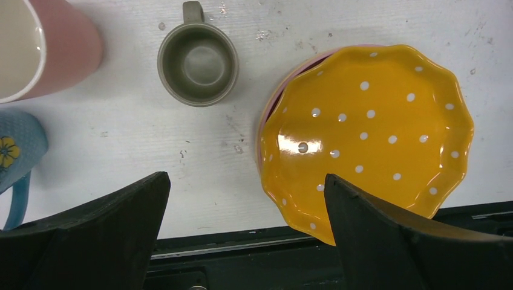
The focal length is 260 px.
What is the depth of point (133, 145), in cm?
28.3
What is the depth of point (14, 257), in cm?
5.5
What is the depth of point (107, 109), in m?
0.27
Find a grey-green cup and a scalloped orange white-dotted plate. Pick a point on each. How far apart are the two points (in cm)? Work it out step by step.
Grey-green cup: pixel (198, 60), depth ≈ 25.5 cm
Scalloped orange white-dotted plate: pixel (369, 123), depth ≈ 24.6 cm
Difference in the image plane ≈ 17.4 cm
Depth difference = 25.5 − 24.6 = 0.9 cm
Total distance = √(difference in the image plane² + depth difference²) = √(17.4² + 0.9²) = 17.4 cm
